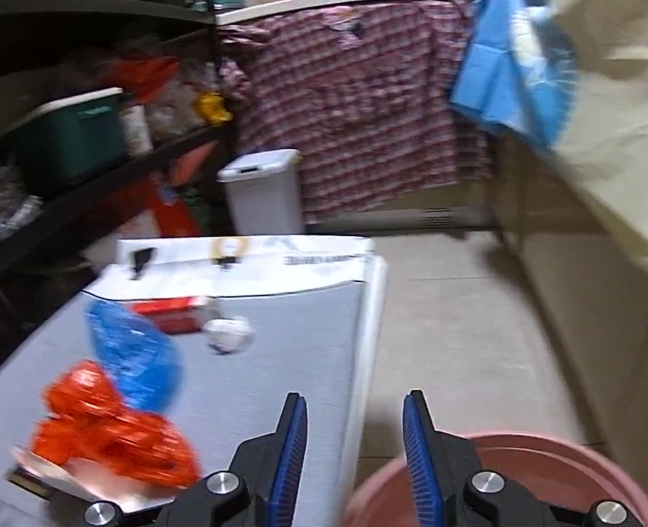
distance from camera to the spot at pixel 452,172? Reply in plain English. Measured from the camera, the spot at pixel 452,172 is 119.6 cm away.
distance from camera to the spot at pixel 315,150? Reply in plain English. Measured from the camera, the spot at pixel 315,150 is 128.7 cm away.
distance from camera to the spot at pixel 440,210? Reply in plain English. Measured from the camera, the spot at pixel 440,210 is 136.2 cm away.
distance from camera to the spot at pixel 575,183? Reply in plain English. Measured from the camera, the spot at pixel 575,183 is 42.1 cm away.
